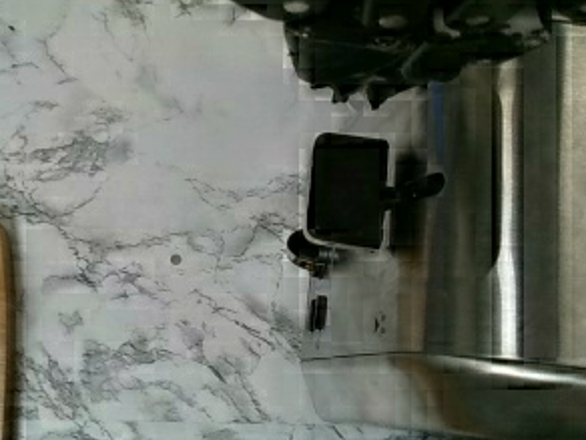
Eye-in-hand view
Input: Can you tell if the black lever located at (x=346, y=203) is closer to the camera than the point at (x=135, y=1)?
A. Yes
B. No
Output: A
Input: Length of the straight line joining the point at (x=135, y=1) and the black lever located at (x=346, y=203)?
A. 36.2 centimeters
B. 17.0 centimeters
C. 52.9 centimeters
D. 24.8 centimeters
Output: D
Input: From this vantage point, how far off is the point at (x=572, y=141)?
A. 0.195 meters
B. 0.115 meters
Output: A
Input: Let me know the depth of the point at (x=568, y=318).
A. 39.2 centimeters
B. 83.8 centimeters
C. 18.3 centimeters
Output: C
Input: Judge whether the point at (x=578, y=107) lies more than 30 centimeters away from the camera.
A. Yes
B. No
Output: B
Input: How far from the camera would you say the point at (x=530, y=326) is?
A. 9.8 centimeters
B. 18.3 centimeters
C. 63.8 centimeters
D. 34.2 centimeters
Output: B
